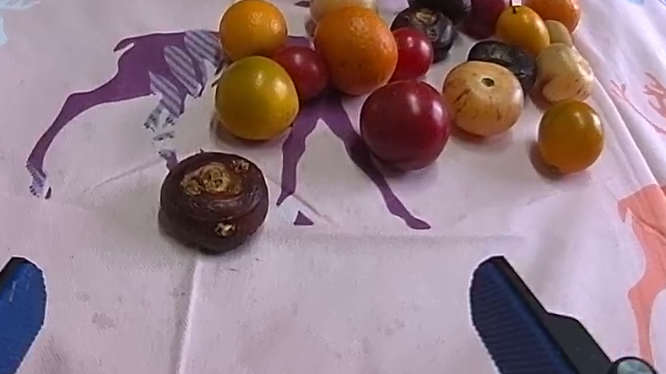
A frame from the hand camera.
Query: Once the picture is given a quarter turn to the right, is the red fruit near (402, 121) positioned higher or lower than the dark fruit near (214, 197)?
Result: Lower.
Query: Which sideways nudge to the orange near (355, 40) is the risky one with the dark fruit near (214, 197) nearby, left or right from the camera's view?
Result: Left.
